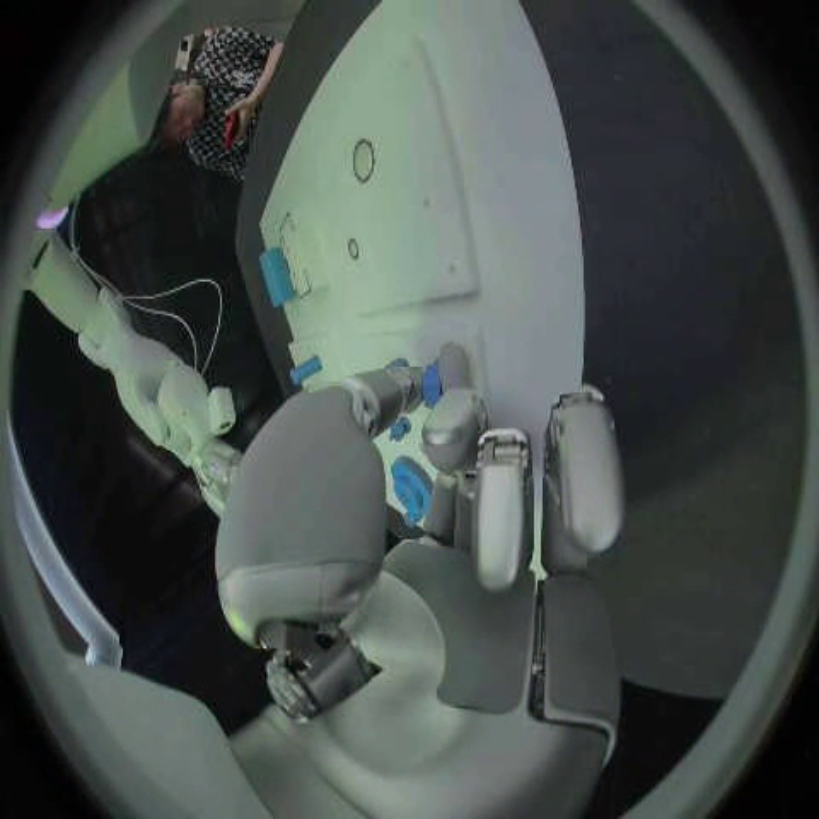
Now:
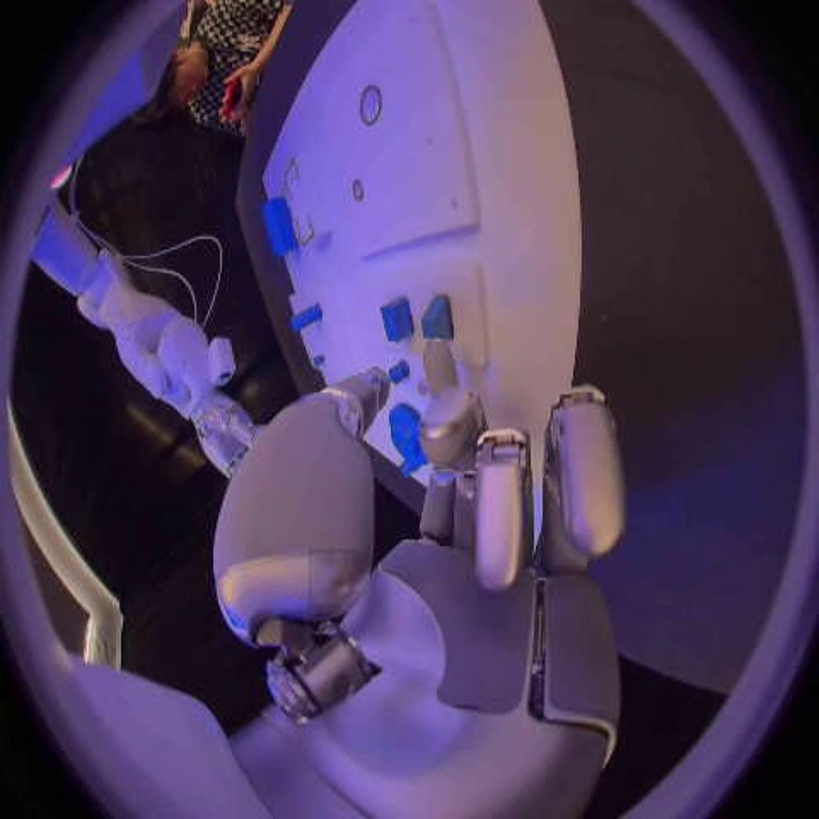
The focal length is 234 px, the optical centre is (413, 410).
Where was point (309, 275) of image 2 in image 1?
[308, 327]
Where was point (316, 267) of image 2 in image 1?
[314, 320]
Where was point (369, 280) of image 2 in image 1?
[368, 338]
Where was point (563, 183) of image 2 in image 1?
[564, 244]
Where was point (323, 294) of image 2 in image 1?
[322, 347]
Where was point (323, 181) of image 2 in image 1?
[319, 237]
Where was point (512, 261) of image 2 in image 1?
[513, 326]
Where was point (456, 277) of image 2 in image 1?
[456, 342]
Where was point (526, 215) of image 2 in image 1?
[526, 279]
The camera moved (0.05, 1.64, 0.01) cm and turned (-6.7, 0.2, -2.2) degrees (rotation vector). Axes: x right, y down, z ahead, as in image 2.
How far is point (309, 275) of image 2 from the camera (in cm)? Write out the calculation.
Same point in image 1: (308, 327)
Lens distortion: too large to triangulate
Depth by eye ≈ 26.1 cm
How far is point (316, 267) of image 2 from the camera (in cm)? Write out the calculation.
Same point in image 1: (314, 320)
Lens distortion: too large to triangulate
Depth by eye ≈ 24.0 cm
